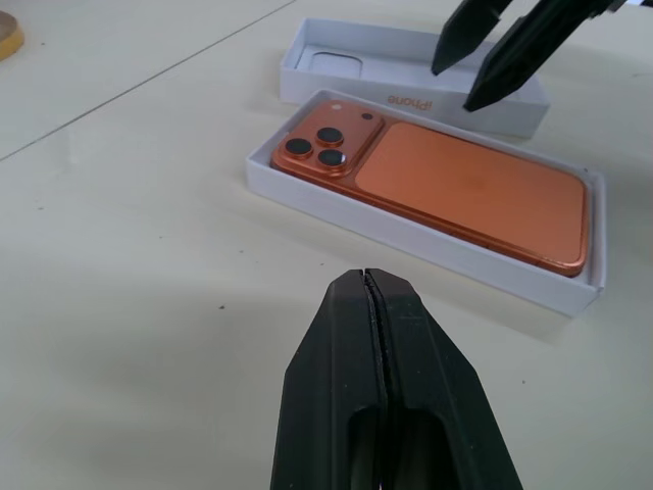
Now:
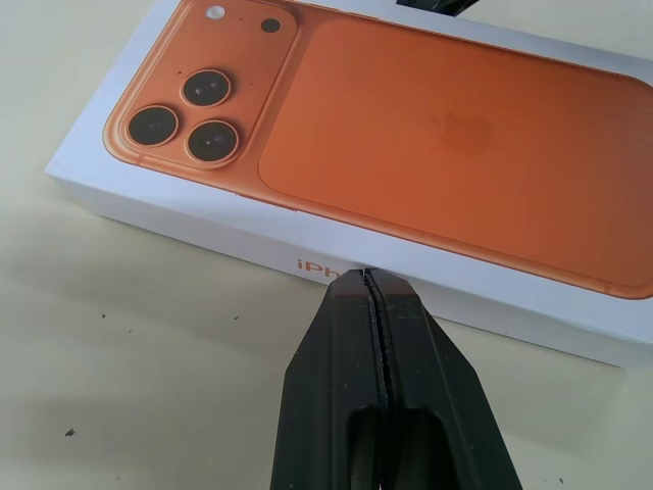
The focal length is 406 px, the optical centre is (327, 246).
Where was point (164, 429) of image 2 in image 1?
[279, 310]
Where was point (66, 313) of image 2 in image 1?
[222, 243]
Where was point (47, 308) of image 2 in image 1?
[211, 239]
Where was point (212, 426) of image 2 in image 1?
[308, 313]
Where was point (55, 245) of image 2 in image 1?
[216, 205]
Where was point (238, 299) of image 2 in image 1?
[327, 249]
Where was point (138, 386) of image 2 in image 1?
[264, 286]
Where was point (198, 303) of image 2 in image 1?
[302, 248]
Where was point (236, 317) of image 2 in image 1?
[326, 258]
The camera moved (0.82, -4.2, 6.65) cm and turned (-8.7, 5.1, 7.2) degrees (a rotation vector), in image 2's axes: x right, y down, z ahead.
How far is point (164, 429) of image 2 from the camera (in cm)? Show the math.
In image 1: (279, 310)
Lens distortion: small
With the camera's turn undone = (279, 310) rotated by (8.7, -5.1, -7.2) degrees = (247, 256)
Disparity in y = 256 − 429 = -173 px
Pixels from centre = 256 − 246 = 10 px
Depth = (focal length × move down − pixels from centre × move ahead) / disparity = (406 × (-4.2) − 10 × 6.65) / (-173) = (-1705.2 − 66.5) / (-173) = -1771.7 / (-173) = 10.2 cm
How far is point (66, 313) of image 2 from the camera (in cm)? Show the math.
In image 1: (222, 243)
Lens distortion: small
With the camera's turn undone = (222, 243) rotated by (8.7, -5.1, -7.2) degrees = (178, 196)
Disparity in y = 196 − 313 = -117 px
Pixels from centre = 196 − 246 = -50 px
Depth = (focal length × move down − pixels from centre × move ahead) / disparity = (406 × (-4.2) − (-50) × 6.65) / (-117) = (-1705.2 − (-332.5)) / (-117) = -1372.7 / (-117) = 11.7 cm
